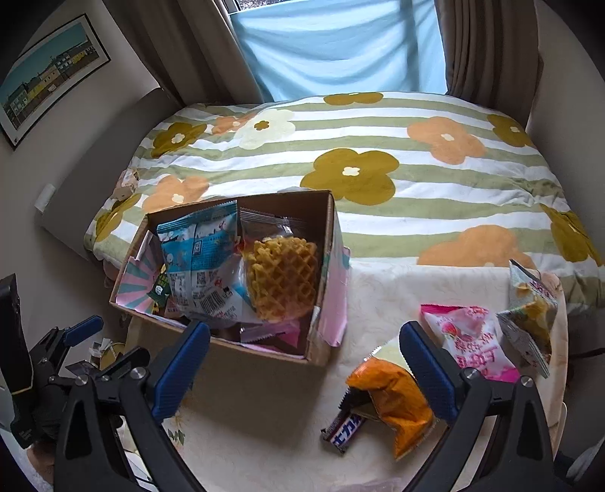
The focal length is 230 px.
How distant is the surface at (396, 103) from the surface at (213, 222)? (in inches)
~37.3 in
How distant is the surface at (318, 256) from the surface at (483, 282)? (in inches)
~8.9 in
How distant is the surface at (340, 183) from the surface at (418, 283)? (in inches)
~16.9 in
